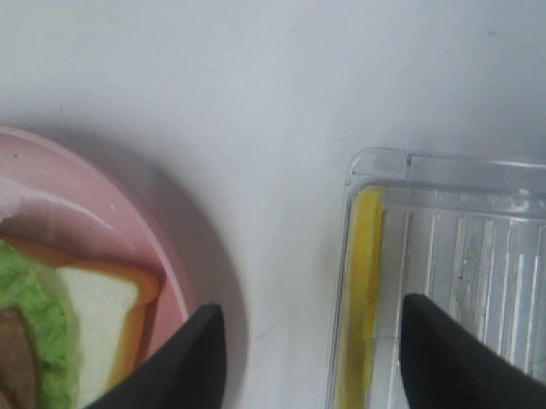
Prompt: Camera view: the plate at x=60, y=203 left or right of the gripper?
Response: left

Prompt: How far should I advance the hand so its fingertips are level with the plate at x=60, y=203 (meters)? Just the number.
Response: 0.099

